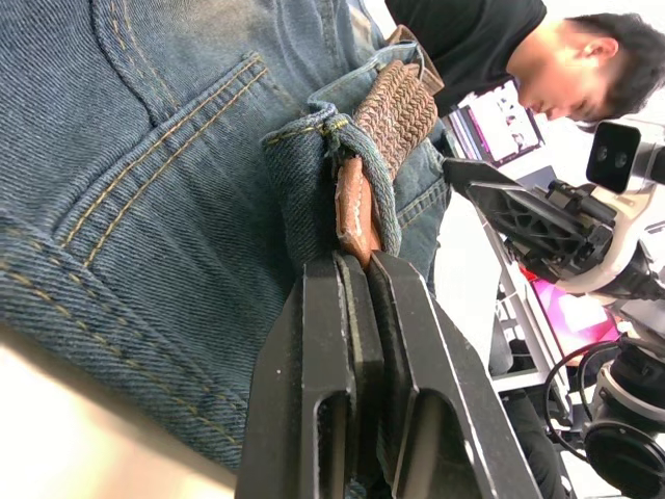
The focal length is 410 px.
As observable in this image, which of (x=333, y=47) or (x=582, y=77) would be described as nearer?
(x=333, y=47)

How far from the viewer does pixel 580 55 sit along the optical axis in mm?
813

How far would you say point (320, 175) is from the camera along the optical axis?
0.10 metres

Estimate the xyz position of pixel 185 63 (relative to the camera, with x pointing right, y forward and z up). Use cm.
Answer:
(-5.1, 14.1, 6.4)

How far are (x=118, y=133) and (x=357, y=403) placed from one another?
0.09m

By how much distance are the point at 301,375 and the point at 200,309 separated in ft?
0.20

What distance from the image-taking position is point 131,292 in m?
0.09

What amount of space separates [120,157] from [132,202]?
0.041 feet

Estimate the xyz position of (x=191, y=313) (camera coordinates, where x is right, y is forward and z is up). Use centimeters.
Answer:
(-3.6, 10.6, -1.7)

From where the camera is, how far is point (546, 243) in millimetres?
225

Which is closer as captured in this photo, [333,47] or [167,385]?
[167,385]

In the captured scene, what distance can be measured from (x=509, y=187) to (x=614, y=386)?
0.19m

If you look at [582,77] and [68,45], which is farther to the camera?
[582,77]

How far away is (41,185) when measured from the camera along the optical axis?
3.38 inches

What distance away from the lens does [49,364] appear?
0.258 ft

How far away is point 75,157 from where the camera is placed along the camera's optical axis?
0.10m

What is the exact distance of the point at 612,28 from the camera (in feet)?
2.59

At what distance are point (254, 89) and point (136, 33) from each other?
0.179ft

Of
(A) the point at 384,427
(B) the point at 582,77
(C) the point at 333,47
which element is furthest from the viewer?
(B) the point at 582,77

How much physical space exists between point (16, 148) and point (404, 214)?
0.560ft

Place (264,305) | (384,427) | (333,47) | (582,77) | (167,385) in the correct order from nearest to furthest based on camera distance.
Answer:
(384,427), (167,385), (264,305), (333,47), (582,77)

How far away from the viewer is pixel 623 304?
25.2 centimetres

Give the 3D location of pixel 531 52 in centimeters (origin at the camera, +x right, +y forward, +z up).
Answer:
(41.9, 85.0, 41.2)
